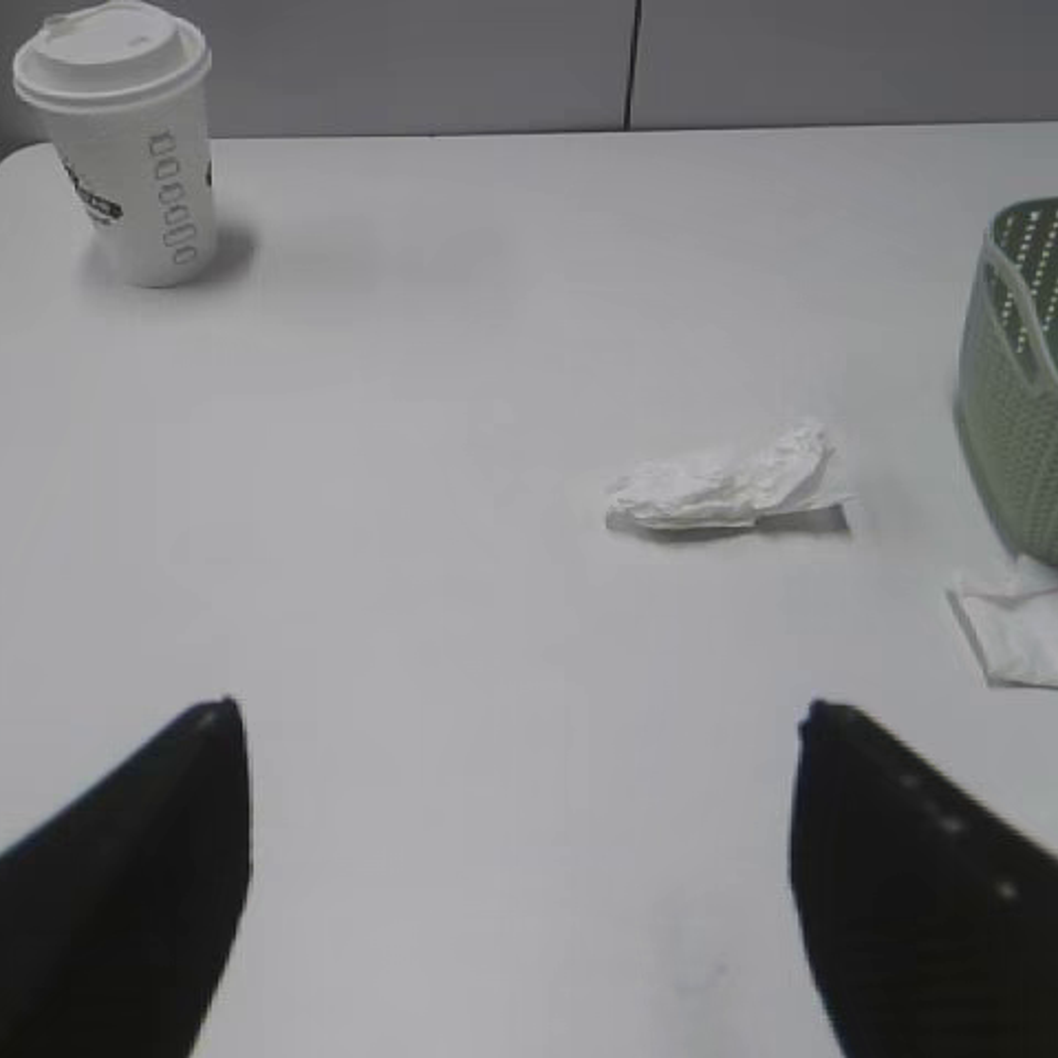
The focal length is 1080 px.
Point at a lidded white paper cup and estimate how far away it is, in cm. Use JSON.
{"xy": [124, 137], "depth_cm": 50.4}
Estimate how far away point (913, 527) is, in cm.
46.6
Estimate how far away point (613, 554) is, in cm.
45.4
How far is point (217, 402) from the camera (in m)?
0.515
